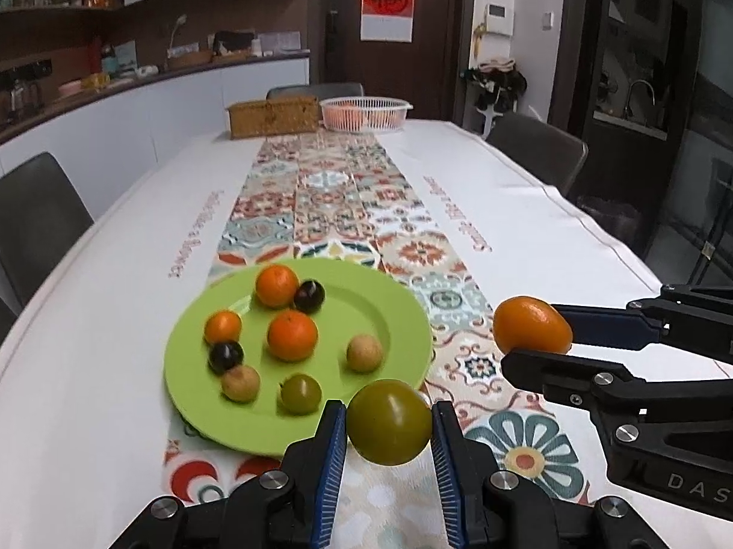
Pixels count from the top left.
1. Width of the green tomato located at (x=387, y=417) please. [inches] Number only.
1.1
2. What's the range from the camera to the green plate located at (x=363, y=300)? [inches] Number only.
13.2
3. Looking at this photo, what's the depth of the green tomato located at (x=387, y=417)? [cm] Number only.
10.8
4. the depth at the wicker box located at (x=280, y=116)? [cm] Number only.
87.1
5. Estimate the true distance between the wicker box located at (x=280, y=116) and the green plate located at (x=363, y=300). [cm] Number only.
80.3
